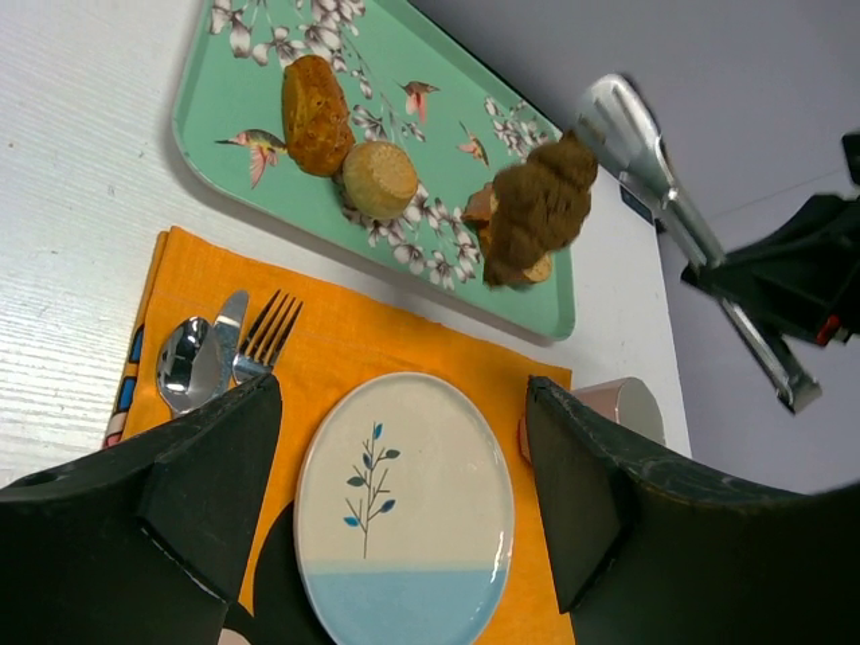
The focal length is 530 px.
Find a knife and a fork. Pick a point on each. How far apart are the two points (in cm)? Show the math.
Knife: at (229, 323), depth ≈ 33.5 cm
Fork: at (261, 348), depth ≈ 34.3 cm
Gap in the image plane ≈ 2.5 cm
Depth gap = 34.3 - 33.5 = 0.8 cm
Total distance = sqrt(gap in the image plane^2 + depth gap^2) = sqrt(2.5^2 + 0.8^2) = 2.6 cm
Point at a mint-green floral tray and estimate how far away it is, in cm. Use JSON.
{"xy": [417, 90], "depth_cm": 53.3}
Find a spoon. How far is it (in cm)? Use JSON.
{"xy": [190, 372], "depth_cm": 30.1}
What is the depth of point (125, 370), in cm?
28.9
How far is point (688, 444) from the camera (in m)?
0.765
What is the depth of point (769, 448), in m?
0.741
